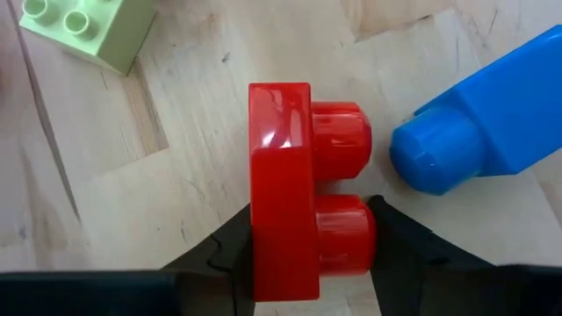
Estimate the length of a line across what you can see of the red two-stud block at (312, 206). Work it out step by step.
True size ≈ 6.0 cm
Edge pixels: (308, 82), (316, 298)
Size in the image = sqrt((316 - 308)^2 + (298 - 82)^2) = 216 px
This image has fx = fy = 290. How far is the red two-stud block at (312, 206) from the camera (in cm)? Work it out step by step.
Distance = focal length * true size / size in the image = 290 * 6.0 / 216 = 8.1 cm
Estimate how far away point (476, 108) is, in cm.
8.1
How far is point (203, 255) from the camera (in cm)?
6.4
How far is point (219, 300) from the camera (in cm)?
5.7
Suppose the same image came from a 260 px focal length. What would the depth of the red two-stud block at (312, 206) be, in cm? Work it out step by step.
Distance = focal length * true size / size in the image = 260 * 6.0 / 216 = 7.2 cm
